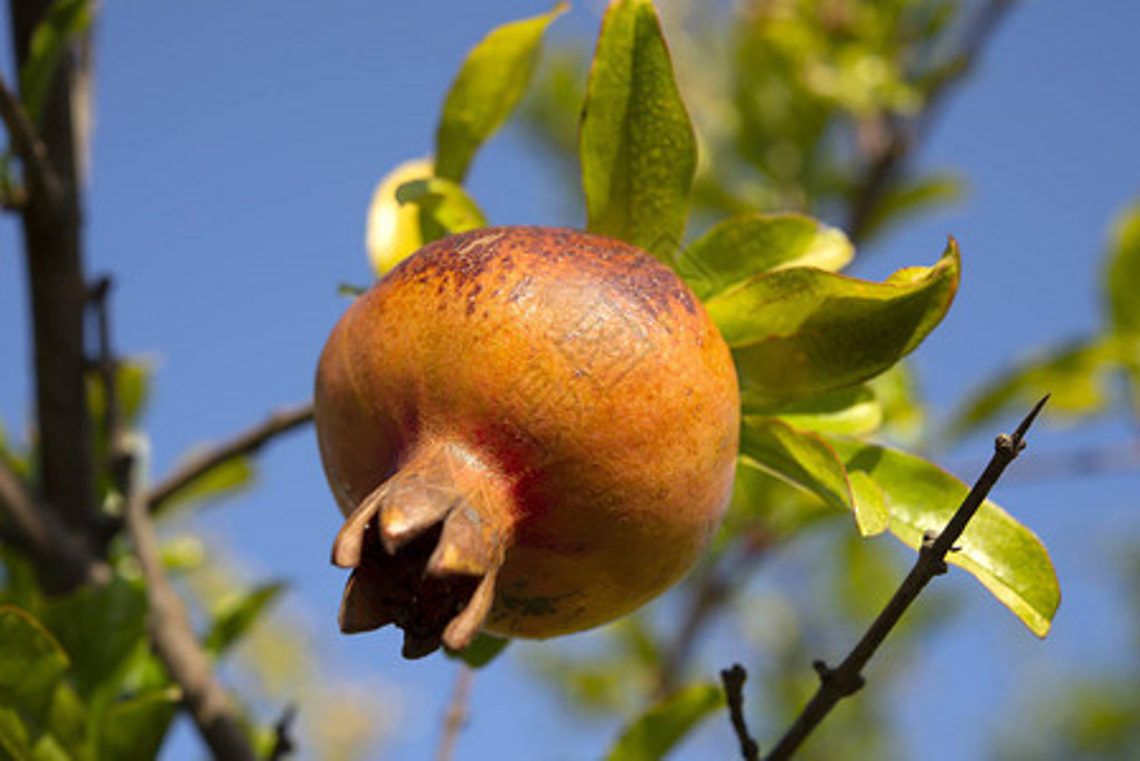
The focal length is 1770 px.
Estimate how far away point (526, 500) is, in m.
0.302
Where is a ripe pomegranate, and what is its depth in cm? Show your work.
Pixel: (524, 437)
Endpoints: (341, 615), (681, 285)
Span in the image = sqrt((681 - 341)**2 + (615 - 285)**2) = 474 px
True span ~ 8.2 cm
Distance = focal length * true span / span in the image = 1770 * 8.2 / 474 = 30.6 cm
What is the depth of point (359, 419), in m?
0.314
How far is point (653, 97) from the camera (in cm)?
35.6
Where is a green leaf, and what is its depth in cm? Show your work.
Pixel: (828, 328)
Endpoints: (735, 351), (953, 295)
Span in the image = sqrt((953 - 735)**2 + (351 - 295)**2) = 225 px
True span ~ 4.4 cm
Distance = focal length * true span / span in the image = 1770 * 4.4 / 225 = 34.6 cm
